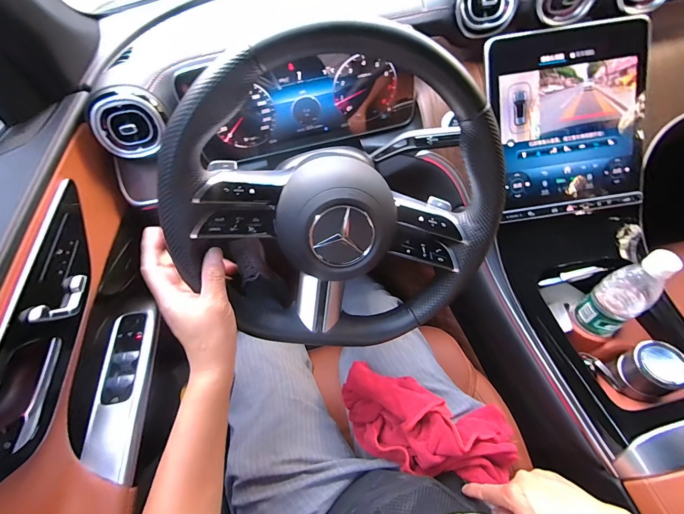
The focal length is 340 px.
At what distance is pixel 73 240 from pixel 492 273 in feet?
2.04

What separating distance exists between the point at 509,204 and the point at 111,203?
62.2cm

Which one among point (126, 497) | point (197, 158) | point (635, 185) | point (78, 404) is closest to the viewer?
point (197, 158)

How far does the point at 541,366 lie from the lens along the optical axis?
1.708 ft

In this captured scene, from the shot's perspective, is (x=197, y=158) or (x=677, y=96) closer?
(x=197, y=158)

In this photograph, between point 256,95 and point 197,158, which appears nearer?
point 197,158

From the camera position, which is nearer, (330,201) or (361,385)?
(330,201)

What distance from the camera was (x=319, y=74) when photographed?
1.596 ft

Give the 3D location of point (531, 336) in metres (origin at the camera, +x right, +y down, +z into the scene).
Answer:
(0.297, 0.124, 0.530)

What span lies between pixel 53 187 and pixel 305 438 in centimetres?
49.2

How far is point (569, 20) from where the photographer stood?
1.651ft

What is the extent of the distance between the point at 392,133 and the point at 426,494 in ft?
1.69

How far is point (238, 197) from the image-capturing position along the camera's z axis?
35.3 cm

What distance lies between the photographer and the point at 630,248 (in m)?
0.57

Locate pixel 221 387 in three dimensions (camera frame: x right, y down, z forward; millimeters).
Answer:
(-129, 140, 363)

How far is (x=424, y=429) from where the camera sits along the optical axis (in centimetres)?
50.2

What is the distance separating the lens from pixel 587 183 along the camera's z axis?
1.820 feet

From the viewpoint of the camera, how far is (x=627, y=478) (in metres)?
0.43

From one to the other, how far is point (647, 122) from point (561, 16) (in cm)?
23.0

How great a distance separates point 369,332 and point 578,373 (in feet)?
1.07

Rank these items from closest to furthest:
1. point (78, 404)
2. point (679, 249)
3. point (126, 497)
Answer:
point (126, 497)
point (78, 404)
point (679, 249)

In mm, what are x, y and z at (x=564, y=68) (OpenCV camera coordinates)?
(338, -286, 515)

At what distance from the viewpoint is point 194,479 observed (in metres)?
0.34
